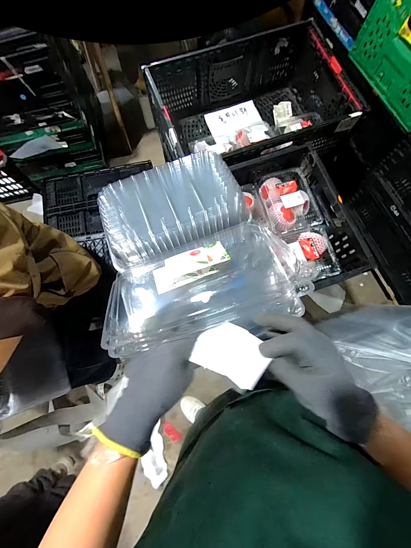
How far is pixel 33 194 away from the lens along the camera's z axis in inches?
54.73

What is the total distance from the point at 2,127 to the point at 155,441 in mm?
1538

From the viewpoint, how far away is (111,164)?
4.834 ft

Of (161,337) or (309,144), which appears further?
(309,144)

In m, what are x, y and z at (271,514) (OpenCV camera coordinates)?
(0.050, 0.182, 0.178)

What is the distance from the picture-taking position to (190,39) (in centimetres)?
144.9

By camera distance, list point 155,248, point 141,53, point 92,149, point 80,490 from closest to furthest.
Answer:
1. point 80,490
2. point 155,248
3. point 92,149
4. point 141,53

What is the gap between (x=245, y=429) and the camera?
0.32 metres

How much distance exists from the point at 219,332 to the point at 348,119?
798 millimetres

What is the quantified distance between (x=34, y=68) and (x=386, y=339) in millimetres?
1452

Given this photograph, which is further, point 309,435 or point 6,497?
point 6,497

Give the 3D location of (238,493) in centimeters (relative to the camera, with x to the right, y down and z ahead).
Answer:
(2.9, 18.9, 20.3)

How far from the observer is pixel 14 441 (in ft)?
3.58

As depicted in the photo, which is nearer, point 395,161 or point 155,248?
point 155,248

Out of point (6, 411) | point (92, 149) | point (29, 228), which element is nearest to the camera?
point (6, 411)

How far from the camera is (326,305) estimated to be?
4.011 feet

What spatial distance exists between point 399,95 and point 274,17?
107.7 centimetres

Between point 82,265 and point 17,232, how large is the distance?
0.25m

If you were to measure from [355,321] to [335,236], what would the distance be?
1.139 ft

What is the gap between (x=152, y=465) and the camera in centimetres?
102.7

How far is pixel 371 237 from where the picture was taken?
1.16m

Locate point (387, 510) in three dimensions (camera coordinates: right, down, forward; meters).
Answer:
(0.126, 0.163, 0.163)

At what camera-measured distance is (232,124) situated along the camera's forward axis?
96.3 centimetres
